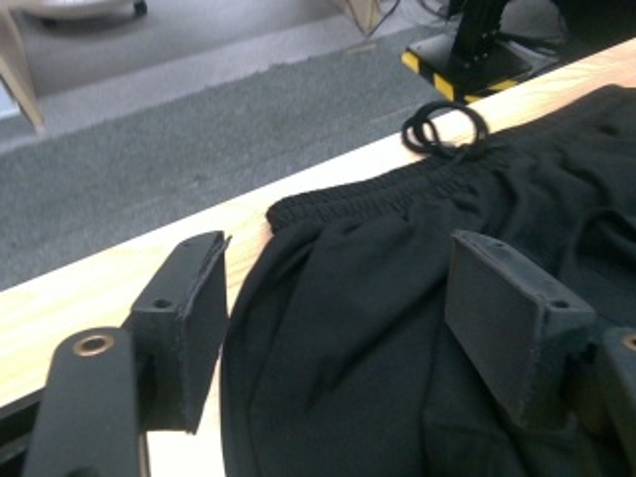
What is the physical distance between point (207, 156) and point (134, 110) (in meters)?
0.308

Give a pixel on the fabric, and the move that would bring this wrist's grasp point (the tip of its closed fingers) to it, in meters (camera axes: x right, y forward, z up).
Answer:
(589, 179), offset (0.186, 0.197, 0.048)

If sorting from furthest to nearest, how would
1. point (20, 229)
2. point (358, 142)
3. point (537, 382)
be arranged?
1. point (358, 142)
2. point (20, 229)
3. point (537, 382)

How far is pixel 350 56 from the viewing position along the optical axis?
1440 mm

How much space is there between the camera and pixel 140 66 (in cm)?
136.9

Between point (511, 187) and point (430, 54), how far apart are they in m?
1.276

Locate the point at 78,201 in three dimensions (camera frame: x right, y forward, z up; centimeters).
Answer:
(-60.7, 105.4, 9.3)

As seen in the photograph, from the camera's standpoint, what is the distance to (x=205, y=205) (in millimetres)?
1064

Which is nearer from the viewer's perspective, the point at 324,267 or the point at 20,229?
the point at 324,267

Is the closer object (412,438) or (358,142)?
(412,438)

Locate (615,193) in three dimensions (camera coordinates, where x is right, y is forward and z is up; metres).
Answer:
(0.201, 0.303, 0.030)

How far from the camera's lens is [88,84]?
130.9cm

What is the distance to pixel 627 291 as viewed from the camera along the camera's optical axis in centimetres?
28.1

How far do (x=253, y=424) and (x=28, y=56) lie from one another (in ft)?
5.408

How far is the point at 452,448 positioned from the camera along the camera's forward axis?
22.5 centimetres

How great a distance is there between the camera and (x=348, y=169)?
0.341 m

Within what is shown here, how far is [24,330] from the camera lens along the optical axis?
0.828 ft

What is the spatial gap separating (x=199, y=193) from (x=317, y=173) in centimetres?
80.8
